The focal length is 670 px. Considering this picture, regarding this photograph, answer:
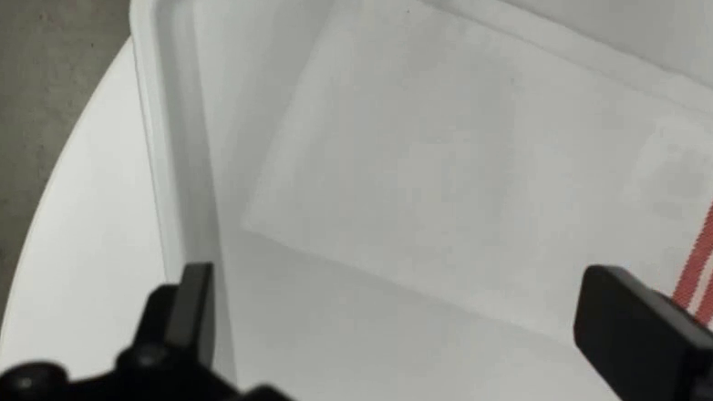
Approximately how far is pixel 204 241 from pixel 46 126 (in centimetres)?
87.4

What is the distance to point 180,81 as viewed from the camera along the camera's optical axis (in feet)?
1.101

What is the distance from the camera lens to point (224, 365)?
368 millimetres

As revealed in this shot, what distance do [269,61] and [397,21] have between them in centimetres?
6.6

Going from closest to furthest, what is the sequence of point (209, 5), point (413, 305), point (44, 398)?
point (44, 398) → point (209, 5) → point (413, 305)

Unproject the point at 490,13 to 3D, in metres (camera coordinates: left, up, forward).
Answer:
(-0.064, 0.092, 0.341)

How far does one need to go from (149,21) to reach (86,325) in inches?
6.84

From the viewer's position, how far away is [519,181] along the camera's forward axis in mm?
358

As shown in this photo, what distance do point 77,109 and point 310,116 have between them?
2.867 ft

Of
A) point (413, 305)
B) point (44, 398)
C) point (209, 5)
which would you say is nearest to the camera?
point (44, 398)

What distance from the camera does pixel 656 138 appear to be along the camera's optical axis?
1.168ft

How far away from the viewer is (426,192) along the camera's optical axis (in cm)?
35.7

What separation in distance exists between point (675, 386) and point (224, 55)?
26.4 cm

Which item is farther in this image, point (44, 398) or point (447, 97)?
point (447, 97)

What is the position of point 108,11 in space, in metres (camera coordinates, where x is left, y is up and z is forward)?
(0.407, 0.312, 1.062)

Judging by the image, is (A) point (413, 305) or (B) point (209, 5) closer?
(B) point (209, 5)

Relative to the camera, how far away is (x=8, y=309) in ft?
1.172

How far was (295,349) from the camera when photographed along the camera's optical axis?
0.369 m

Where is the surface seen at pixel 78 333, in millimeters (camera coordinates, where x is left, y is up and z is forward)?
(157, -76, 362)

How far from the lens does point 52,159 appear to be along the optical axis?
110.0 centimetres

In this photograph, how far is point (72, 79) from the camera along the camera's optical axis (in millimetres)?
1079

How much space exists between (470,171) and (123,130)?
0.605 feet

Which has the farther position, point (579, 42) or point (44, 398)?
point (579, 42)
